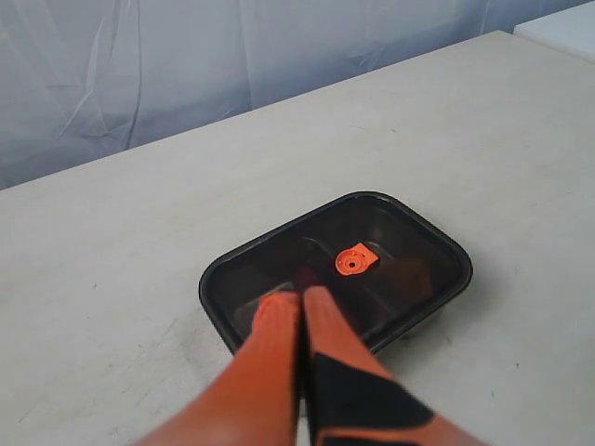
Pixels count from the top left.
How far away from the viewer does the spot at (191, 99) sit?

about 76.5 centimetres

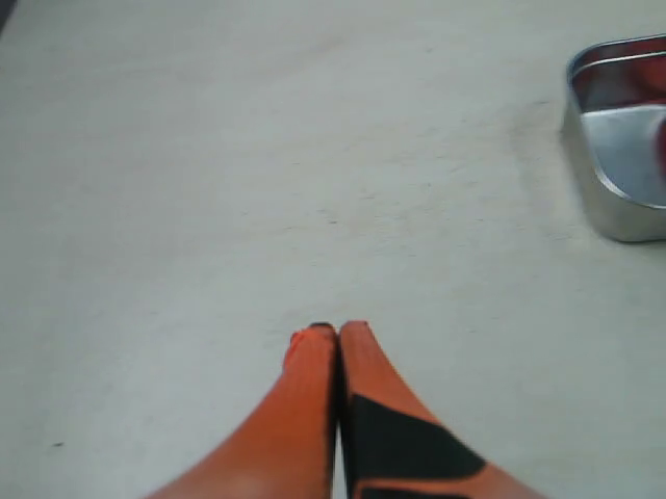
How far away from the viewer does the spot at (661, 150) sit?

about 40.4 centimetres

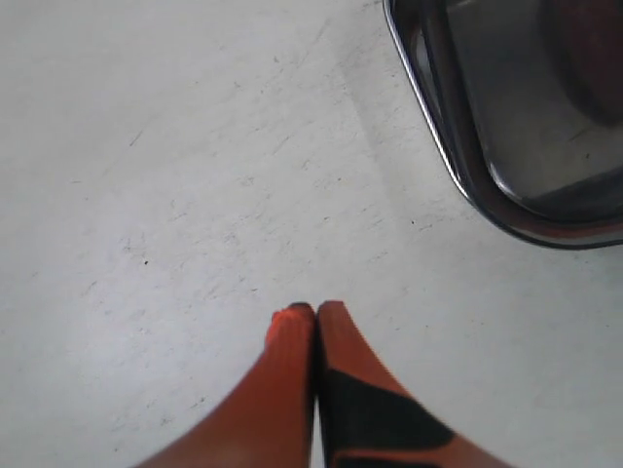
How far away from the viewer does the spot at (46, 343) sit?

about 30.2 centimetres

